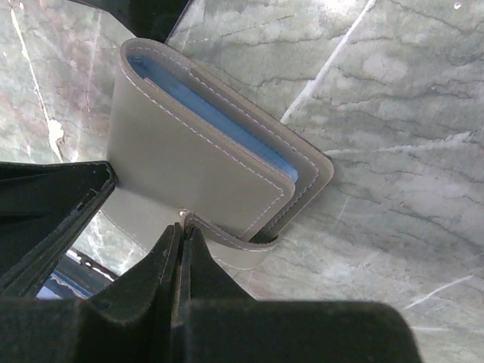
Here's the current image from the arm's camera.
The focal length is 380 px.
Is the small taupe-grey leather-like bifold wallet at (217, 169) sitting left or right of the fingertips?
right
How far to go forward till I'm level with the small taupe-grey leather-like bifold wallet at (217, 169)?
7 millimeters
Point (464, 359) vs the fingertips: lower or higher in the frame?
lower
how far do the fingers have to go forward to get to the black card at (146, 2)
41 millimeters
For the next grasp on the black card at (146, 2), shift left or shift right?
left
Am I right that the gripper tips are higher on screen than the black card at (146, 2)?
no
